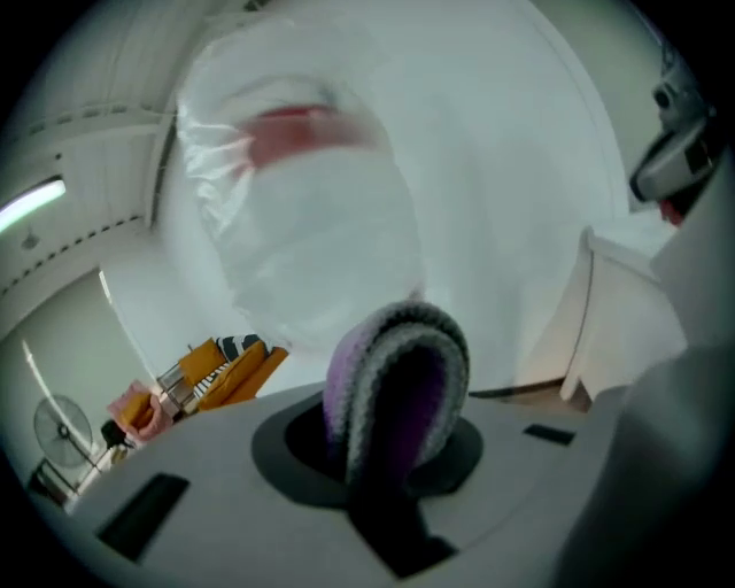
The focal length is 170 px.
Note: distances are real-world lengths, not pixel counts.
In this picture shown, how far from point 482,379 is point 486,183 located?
0.824 m

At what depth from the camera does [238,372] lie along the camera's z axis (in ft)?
2.718

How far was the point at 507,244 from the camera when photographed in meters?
0.435

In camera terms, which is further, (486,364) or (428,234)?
(486,364)

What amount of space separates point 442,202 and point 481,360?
2.149ft

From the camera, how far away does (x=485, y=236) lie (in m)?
0.453

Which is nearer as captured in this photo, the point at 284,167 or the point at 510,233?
the point at 284,167

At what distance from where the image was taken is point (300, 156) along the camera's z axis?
0.359 feet

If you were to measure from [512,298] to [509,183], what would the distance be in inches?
14.58

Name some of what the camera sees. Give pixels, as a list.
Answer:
- cloth [395,372]
- bottle [299,217]

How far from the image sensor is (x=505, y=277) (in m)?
0.477

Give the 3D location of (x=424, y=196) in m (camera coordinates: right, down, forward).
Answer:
(0.176, -0.295, 0.473)

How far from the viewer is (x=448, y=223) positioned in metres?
0.481

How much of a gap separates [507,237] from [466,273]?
0.566 feet

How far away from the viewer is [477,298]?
1.789ft

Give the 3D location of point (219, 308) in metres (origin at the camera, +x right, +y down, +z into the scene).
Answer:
(-1.427, 0.145, 1.387)

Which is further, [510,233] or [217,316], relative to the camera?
[217,316]

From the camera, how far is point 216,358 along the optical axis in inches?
66.04
